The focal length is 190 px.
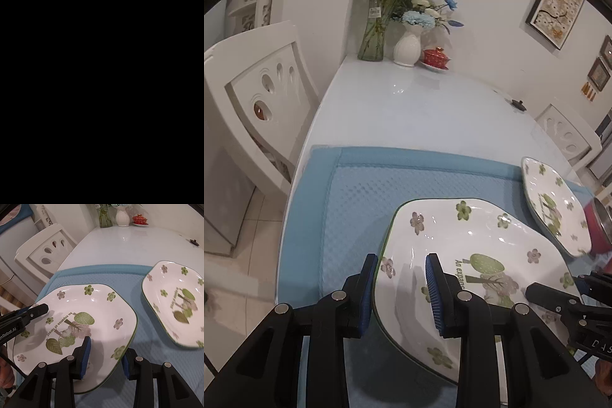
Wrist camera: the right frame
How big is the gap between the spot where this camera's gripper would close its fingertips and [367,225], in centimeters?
6.2

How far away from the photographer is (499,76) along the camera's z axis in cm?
69.2

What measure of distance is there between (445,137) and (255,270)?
37.81 inches

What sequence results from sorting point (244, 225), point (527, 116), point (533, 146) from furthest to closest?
point (244, 225), point (527, 116), point (533, 146)

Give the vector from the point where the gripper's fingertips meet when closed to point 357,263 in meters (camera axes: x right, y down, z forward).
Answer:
(-0.038, 0.011, 0.024)

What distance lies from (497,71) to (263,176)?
96.4 centimetres

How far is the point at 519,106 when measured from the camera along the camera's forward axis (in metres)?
0.657

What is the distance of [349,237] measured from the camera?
0.544 feet

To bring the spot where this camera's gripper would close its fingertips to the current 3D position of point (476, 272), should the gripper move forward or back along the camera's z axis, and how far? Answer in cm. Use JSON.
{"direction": "forward", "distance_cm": 2.2}

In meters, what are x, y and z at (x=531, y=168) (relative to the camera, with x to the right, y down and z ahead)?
(0.217, -0.064, 0.286)

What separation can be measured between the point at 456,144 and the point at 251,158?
334mm

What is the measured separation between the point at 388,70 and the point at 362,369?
2.281 feet

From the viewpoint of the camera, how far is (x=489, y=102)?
1.899 feet

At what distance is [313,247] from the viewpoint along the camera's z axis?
5.96 inches

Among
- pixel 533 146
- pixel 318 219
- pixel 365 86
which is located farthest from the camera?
pixel 533 146

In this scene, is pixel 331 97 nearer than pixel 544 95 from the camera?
Yes

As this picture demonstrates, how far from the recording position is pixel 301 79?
0.391 metres

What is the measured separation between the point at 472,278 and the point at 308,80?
1.952 ft

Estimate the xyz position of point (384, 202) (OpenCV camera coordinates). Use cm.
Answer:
(-2.4, -0.1, 19.6)

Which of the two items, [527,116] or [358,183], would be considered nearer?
[358,183]

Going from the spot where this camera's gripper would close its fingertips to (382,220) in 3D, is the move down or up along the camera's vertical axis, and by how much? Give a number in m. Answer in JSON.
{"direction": "up", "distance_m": 0.023}

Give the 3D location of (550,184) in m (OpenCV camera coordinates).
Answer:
(0.261, -0.038, 0.285)

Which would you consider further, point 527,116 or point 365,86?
point 527,116

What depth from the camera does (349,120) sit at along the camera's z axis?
30.3cm

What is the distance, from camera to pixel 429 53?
22.00 inches

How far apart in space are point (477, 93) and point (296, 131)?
60.9cm

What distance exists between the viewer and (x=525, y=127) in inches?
21.09
